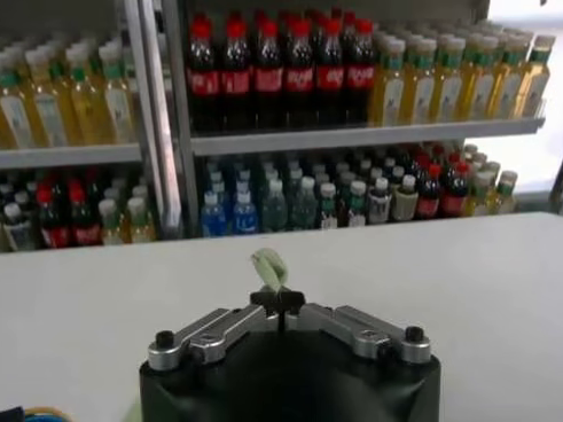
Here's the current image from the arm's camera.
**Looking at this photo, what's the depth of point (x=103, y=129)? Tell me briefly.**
About 83.1 centimetres.

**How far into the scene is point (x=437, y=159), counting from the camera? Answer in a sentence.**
It's about 106.7 centimetres away.

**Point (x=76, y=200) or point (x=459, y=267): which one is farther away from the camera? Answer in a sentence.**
It's point (x=76, y=200).

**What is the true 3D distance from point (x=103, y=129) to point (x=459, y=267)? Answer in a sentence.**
That's roughly 78.0 centimetres.

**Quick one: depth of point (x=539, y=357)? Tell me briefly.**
26.3 centimetres or so.

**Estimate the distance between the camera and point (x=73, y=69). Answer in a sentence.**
The depth is 77.4 centimetres.

